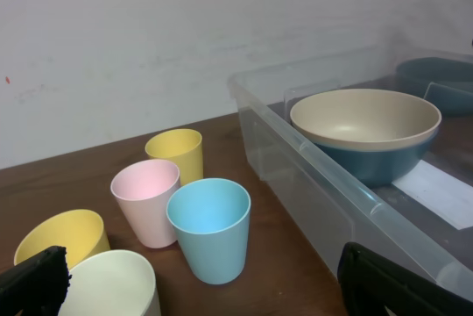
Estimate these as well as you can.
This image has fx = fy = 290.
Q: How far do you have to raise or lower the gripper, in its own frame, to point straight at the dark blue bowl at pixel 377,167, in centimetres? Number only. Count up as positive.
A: -7.8
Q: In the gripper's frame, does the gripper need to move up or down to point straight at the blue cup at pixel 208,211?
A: down
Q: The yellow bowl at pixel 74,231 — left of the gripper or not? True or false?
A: True
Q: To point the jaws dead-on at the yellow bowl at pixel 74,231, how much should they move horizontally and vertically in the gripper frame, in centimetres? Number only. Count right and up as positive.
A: (-12.2, -11.6)
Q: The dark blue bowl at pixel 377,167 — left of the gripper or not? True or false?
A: False
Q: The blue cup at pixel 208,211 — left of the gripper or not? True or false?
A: False
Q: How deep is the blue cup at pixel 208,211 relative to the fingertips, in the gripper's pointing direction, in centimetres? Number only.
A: 17.3
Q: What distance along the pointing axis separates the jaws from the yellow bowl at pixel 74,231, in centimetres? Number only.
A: 14.9
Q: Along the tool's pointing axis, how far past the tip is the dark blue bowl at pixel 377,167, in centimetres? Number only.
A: 21.4
